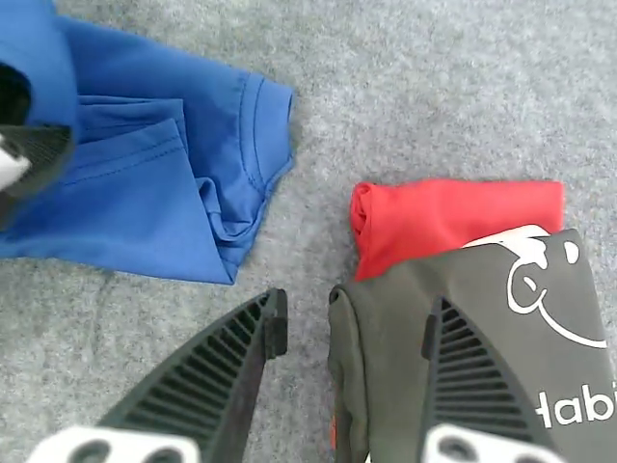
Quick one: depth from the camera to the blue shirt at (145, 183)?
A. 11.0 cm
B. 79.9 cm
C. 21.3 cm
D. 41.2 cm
C. 21.3 cm
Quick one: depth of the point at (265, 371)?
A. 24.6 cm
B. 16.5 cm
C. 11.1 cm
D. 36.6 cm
A. 24.6 cm
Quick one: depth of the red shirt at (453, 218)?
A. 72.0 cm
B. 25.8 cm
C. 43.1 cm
B. 25.8 cm
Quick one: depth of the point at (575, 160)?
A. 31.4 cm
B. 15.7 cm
A. 31.4 cm
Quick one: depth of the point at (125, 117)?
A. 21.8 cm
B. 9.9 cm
A. 21.8 cm
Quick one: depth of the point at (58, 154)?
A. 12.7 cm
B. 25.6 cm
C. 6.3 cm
A. 12.7 cm
